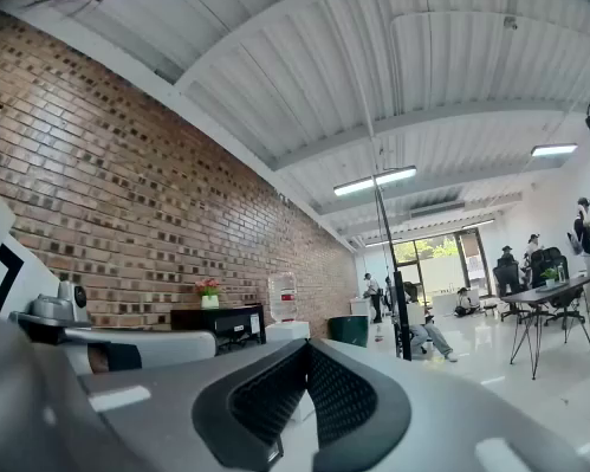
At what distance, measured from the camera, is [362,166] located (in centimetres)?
229.8

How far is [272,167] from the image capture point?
2124 mm

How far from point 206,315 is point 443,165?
10.801 feet

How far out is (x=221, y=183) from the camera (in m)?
1.318

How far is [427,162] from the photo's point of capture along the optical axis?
83.17 inches

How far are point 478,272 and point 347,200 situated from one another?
13.319 ft

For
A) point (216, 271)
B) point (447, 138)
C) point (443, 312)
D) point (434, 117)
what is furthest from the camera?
point (443, 312)

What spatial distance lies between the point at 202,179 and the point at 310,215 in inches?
73.15

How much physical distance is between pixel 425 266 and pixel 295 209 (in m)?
3.904

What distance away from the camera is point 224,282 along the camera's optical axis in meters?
1.130

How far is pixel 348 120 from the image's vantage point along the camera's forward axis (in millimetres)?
1616

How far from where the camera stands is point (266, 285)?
1512 mm

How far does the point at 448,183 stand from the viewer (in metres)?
2.292

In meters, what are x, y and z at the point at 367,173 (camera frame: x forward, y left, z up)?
(2.449, -1.042, 0.942)

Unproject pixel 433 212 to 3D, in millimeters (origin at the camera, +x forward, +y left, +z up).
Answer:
(3104, -2868, 556)

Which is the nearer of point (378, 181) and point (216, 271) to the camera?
point (216, 271)

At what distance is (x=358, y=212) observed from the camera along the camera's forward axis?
362.2cm

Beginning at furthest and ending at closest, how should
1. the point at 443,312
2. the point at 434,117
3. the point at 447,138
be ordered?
1. the point at 443,312
2. the point at 447,138
3. the point at 434,117

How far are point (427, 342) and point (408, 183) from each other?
97.88 inches

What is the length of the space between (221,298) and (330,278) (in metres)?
2.250

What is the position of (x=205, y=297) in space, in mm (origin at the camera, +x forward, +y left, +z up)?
(904, 499, -327)

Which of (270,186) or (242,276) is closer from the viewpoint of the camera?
(242,276)

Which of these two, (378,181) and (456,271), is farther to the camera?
(456,271)
